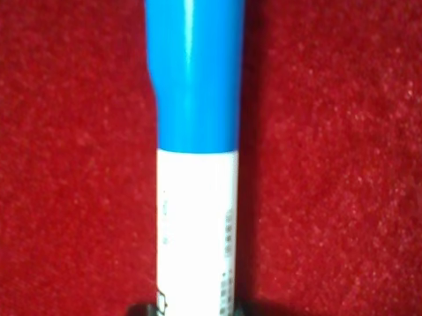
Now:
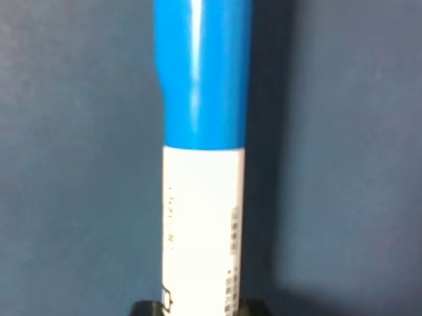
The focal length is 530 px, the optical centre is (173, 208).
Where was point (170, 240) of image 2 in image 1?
moved
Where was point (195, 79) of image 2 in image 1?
moved
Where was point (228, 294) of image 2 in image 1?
moved
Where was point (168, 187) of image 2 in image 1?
moved
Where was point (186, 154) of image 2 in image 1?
moved
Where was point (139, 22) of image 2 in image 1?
out of view
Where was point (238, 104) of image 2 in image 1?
moved
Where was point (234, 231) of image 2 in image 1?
moved
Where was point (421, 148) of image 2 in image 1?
out of view
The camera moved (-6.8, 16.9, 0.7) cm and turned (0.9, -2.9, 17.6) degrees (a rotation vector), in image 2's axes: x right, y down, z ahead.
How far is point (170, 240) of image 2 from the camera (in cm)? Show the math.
Match in image 1: it moved, so can't triangulate
Depth by eye ≈ 9.9 cm
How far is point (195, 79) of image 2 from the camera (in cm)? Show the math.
Match in image 1: it moved, so can't triangulate
Depth by eye ≈ 8.9 cm
